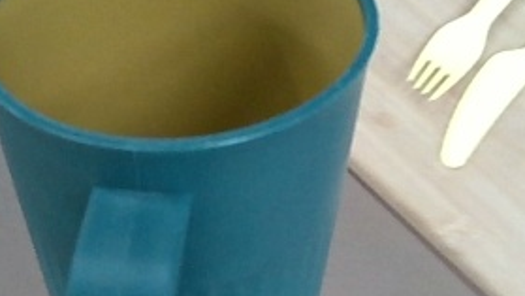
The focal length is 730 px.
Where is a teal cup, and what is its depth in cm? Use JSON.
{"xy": [172, 65], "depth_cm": 19.2}
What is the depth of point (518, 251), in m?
0.368
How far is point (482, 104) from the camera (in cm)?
38.6
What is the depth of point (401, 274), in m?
0.381
